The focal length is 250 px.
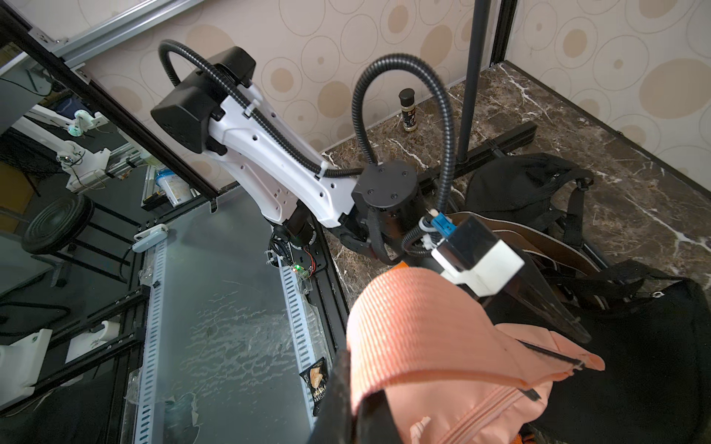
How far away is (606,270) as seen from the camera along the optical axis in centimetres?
35.6

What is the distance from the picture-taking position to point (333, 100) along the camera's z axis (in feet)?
2.411

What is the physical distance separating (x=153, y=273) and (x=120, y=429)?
0.338 meters

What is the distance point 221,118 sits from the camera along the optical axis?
0.858 feet

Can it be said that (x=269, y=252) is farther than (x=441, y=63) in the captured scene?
No

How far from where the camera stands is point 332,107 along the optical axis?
0.746 meters

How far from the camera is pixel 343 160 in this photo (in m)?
0.741

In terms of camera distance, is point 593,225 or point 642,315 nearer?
point 642,315

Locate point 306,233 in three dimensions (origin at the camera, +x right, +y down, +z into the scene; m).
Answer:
(-0.112, 0.028, 0.588)

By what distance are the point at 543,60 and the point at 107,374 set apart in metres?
1.353

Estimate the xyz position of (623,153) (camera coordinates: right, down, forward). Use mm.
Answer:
(591, -137, 543)

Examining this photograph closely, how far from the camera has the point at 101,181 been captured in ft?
3.349

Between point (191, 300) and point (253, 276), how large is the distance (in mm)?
174

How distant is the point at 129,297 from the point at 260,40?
696mm

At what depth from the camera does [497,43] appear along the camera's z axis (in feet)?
2.548

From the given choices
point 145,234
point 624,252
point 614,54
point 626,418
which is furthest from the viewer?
point 145,234

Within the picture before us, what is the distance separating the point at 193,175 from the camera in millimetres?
720

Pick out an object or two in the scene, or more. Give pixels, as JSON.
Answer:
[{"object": "pink backpack", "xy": [462, 404]}]
